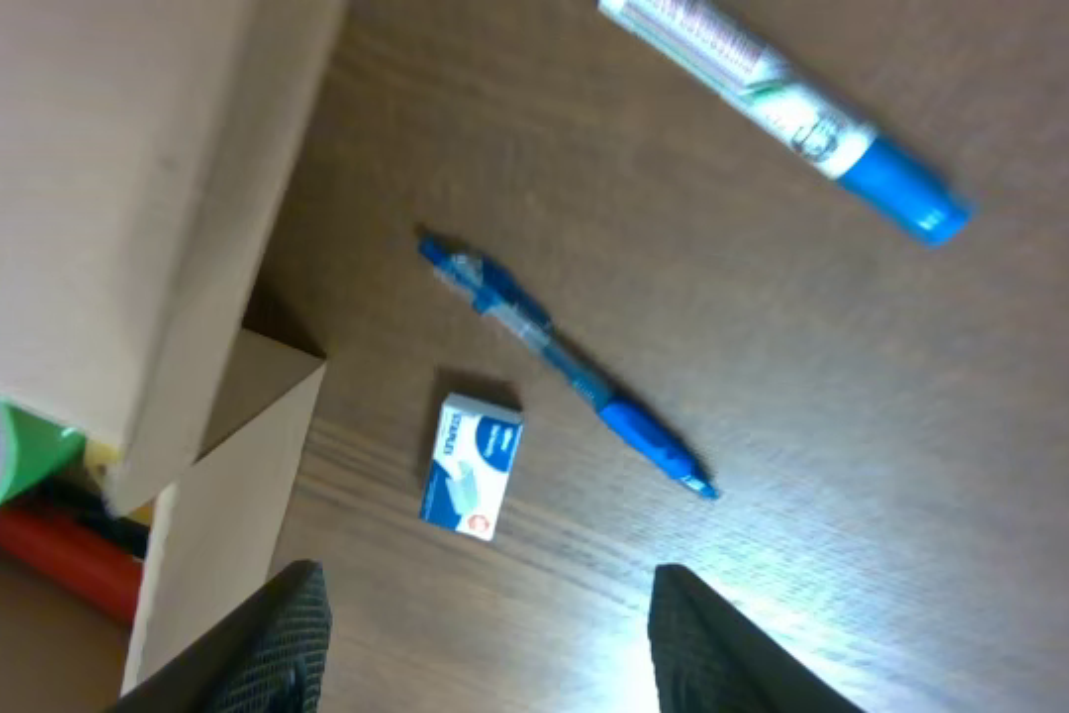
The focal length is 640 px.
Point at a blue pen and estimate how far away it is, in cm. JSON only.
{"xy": [485, 284], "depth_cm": 23.0}
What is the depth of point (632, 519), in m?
0.26
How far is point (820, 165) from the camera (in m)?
0.20
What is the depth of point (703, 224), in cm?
21.9
